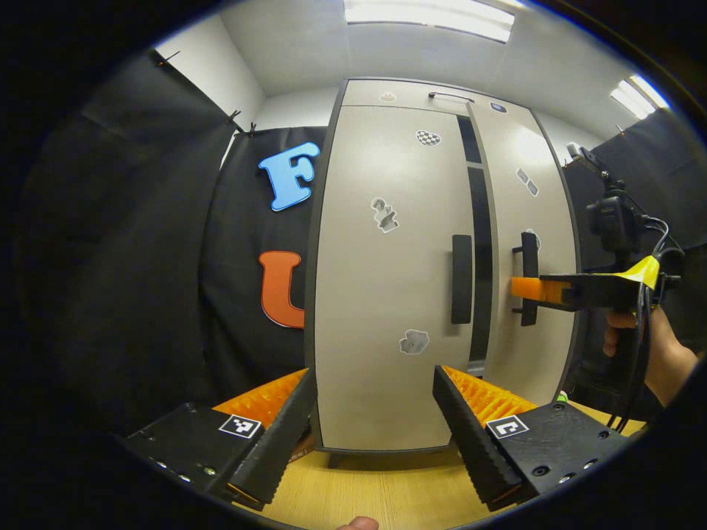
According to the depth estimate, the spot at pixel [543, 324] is 11.6 inches from the camera.
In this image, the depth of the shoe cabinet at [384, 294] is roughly 13.0 inches.
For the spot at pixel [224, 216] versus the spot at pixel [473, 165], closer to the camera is the spot at pixel [473, 165].
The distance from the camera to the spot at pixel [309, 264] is 13.1 inches.
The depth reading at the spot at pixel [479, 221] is 13.1 inches.
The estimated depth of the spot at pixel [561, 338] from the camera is 11.4 inches.
